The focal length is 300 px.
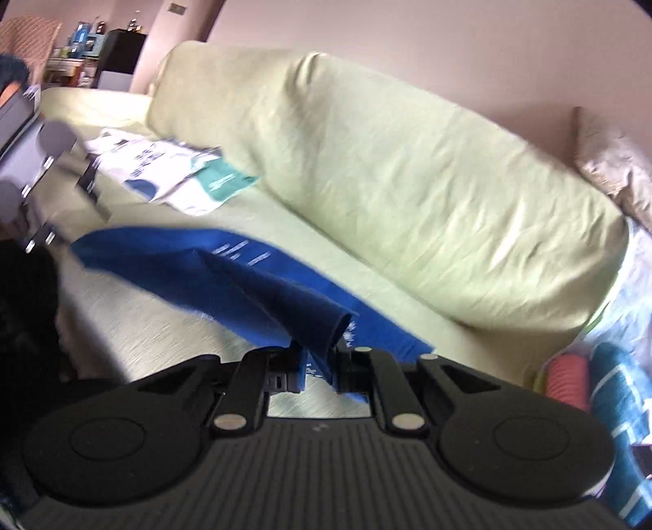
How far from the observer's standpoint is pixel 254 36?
2.886ft

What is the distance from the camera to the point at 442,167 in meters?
0.578

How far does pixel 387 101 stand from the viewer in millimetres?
573

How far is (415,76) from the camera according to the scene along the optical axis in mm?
679

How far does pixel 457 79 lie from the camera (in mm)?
655

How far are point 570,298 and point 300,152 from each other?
0.744 meters

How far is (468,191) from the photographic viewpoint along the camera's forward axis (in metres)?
0.572

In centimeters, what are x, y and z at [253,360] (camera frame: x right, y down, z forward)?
(-2.0, 2.8, 9.0)

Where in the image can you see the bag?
(245, 285)

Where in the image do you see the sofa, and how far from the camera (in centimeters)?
[408,183], 60.8 centimeters

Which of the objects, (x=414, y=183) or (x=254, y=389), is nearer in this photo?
(x=254, y=389)

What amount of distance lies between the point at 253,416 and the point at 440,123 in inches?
26.04

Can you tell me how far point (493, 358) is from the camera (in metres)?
0.580

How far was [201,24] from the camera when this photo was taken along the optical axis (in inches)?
40.17

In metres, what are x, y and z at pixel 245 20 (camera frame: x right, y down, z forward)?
(-0.291, -0.995, 0.903)

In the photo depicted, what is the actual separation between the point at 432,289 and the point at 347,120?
427 millimetres

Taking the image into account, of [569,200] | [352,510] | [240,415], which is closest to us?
[352,510]

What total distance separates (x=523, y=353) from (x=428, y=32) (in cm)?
94.4
